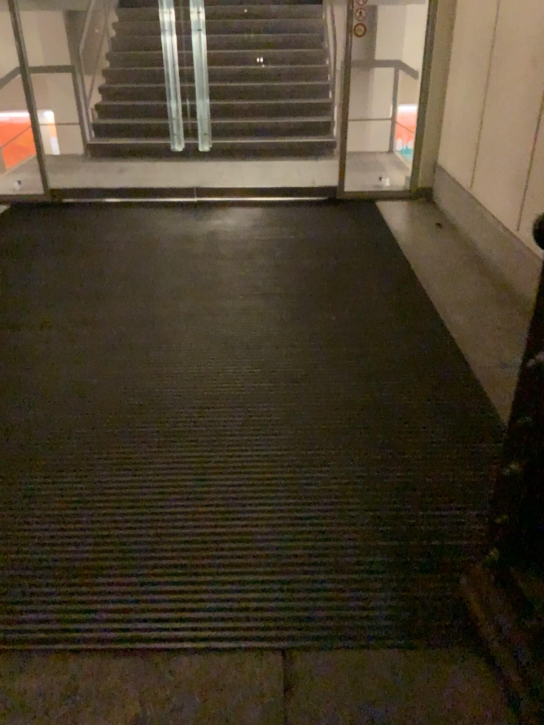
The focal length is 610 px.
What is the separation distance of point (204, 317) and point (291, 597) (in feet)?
6.13

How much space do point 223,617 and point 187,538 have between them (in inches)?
12.7

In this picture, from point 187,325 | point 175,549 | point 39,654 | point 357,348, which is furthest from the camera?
point 187,325

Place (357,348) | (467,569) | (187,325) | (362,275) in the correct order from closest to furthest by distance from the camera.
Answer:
(467,569) → (357,348) → (187,325) → (362,275)

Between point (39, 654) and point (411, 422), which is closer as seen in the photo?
point (39, 654)

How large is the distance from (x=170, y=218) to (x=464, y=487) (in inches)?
138

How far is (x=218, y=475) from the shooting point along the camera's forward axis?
2.15 metres

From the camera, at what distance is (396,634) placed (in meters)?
1.58

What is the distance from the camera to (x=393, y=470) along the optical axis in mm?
2166

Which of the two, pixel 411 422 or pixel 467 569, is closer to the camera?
pixel 467 569

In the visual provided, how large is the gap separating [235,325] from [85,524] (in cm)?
148

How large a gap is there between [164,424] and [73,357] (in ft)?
2.54

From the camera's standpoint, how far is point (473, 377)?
8.89 ft

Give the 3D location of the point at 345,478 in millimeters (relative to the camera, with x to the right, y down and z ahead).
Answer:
(263, 436, 2133)

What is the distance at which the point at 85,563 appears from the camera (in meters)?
1.81

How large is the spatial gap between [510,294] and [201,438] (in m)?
2.09

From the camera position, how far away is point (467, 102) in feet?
13.5

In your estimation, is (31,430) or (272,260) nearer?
(31,430)

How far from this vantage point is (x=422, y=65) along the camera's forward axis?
4.80 metres

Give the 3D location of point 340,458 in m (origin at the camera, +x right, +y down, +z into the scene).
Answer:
(0.25, 0.38, 2.23)

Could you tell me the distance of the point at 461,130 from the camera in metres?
4.24

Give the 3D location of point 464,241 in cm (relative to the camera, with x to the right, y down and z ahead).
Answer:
(135, -80, 424)

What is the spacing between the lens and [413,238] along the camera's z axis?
437cm
